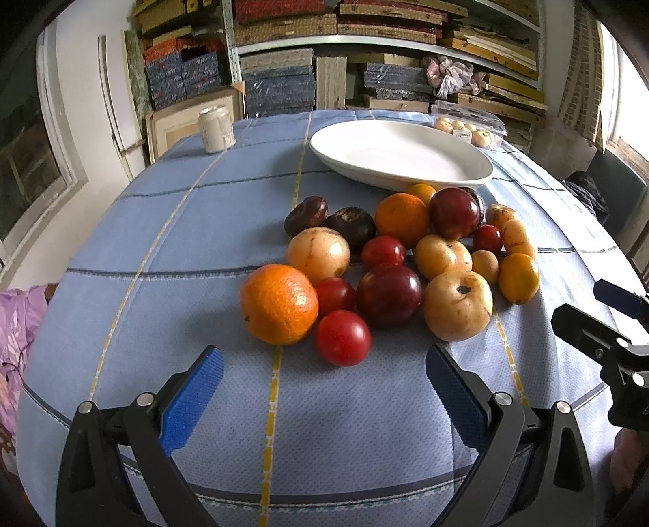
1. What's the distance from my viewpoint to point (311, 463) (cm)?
~10.3 centimetres
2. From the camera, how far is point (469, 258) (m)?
~0.160 metres
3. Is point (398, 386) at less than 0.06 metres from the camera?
No
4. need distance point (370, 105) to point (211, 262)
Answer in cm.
~135.8 centimetres
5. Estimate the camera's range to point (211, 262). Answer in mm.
~205 millimetres
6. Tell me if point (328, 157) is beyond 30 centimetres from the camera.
No
